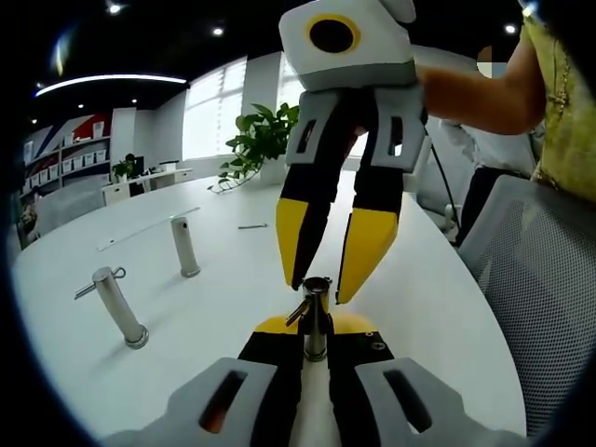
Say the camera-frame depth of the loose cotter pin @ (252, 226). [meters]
0.337 meters.

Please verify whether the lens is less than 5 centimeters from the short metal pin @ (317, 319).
No.

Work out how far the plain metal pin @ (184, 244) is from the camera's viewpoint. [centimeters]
17.6 centimeters.

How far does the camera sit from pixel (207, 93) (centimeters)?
266.7 centimeters.

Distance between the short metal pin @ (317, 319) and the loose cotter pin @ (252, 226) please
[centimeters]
26.6 centimeters.

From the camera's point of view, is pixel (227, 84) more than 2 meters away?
Yes.

